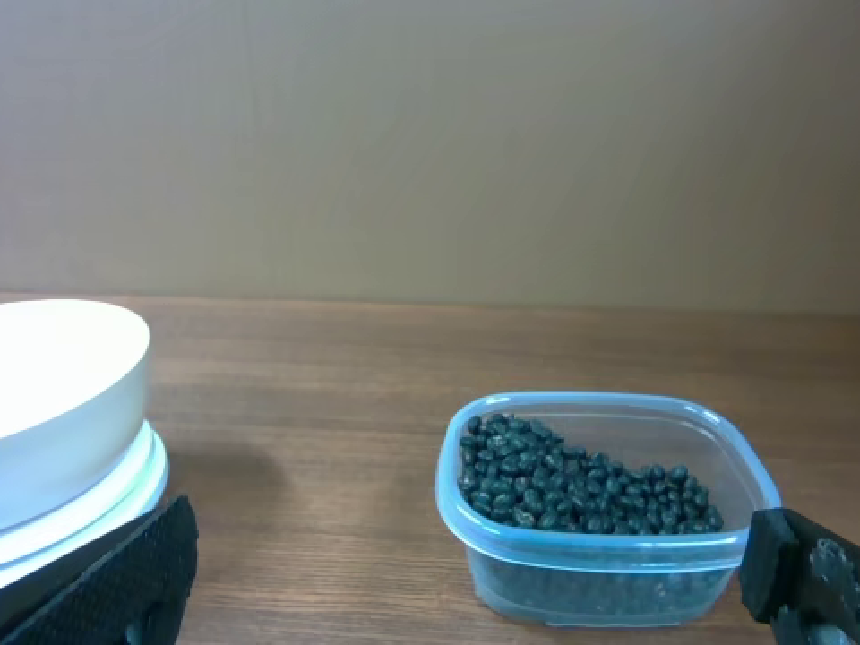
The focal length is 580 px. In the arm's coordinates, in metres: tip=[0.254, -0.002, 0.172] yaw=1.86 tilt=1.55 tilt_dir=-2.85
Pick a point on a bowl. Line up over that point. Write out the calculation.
Bowl: pixel (29, 368)
Going straight down, the gripper lands: below the image
Error right in the image ≈ -0.283 m
Error up in the image ≈ 0.244 m
Image right, in the arm's axes = (cos(yaw), sin(yaw)) = (cos(1.86), sin(1.86)) = (-0.285, 0.958)
Image up, in the arm's axes = (-sin(yaw), cos(yaw)) = (-0.958, -0.285)
Move = error right × image right + error up × image up = -0.283 × (-0.285, 0.958) + 0.244 × (-0.958, -0.285) = (-0.153, -0.341) m
Target = tip + move = (0.254, -0.002) + (-0.153, -0.341) = (0.101, -0.343) m
Length of the move = √((-0.153)² + (-0.341)²) = 0.374 m
Lined up already (within 0.02 m)? 0.374 ≥ 0.02, so no
